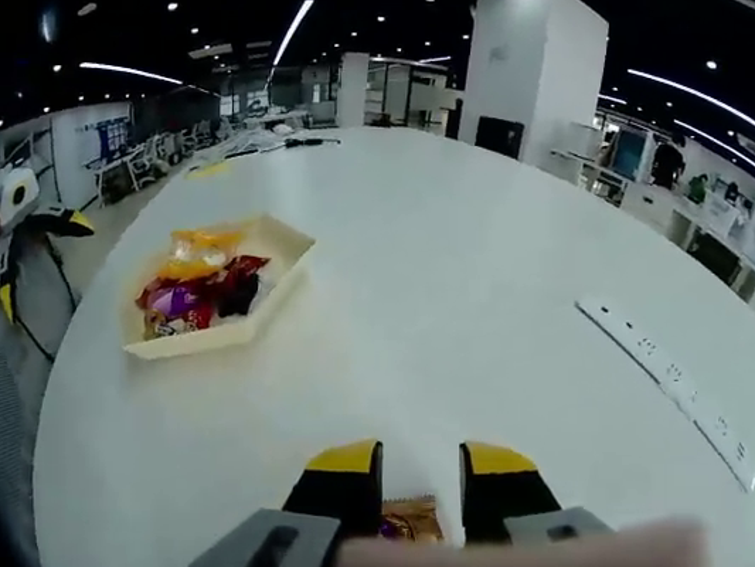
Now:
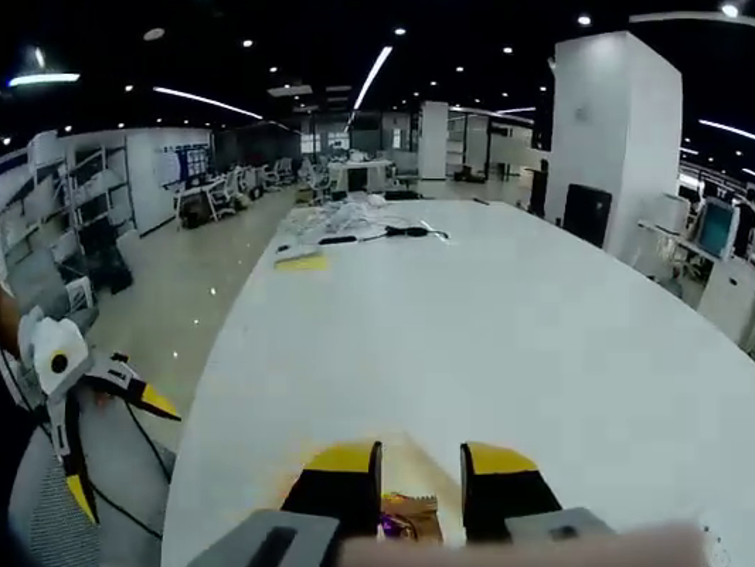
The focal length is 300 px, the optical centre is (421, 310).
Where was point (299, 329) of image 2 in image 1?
[198, 200]
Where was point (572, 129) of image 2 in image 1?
[487, 68]
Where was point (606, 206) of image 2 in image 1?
[518, 135]
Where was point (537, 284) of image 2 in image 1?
[417, 161]
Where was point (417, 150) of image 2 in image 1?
[335, 101]
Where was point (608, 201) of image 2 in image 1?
[520, 131]
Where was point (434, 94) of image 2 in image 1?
[355, 45]
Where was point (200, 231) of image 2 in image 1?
[122, 204]
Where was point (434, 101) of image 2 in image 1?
[354, 52]
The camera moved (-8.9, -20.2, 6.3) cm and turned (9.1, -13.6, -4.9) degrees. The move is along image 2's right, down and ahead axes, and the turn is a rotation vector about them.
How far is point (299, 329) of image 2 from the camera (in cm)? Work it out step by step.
In image 1: (198, 200)
Lens distortion: too large to triangulate
Depth ≈ 49.3 cm
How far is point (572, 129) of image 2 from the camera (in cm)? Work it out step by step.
In image 1: (487, 68)
Lens distortion: too large to triangulate
Depth ≈ 227.5 cm
